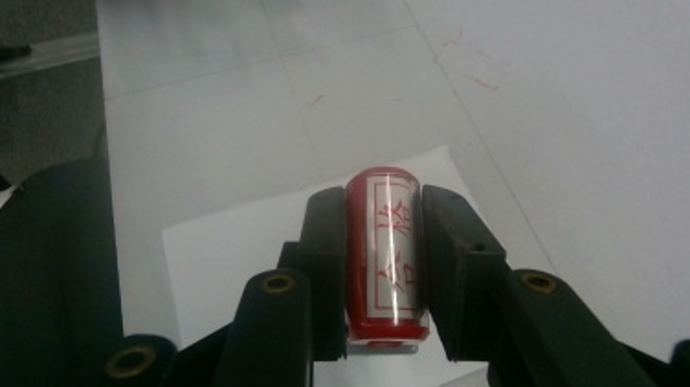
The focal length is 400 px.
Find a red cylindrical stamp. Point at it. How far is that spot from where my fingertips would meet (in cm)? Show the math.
Where the fingertips would meet: pixel (379, 220), depth ~ 11.2 cm
Red cylindrical stamp: pixel (384, 301), depth ~ 8.2 cm
Ahead = object depth - fingertip depth = 8.2 - 11.2 = -3.0 cm
Right of the fingertips ~ -0.1 cm
Down from the fingertips ~ 1.5 cm
Straight-line distance = sqrt(ahead**2 + right**2 + down**2) = sqrt((-3.0)**2 + (-0.1)**2 + 1.5**2) = 3.4 cm
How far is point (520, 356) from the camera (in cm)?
6.3
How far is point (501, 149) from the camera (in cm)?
22.0
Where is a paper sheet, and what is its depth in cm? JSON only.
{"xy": [222, 246], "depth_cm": 19.2}
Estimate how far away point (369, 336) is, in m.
0.082
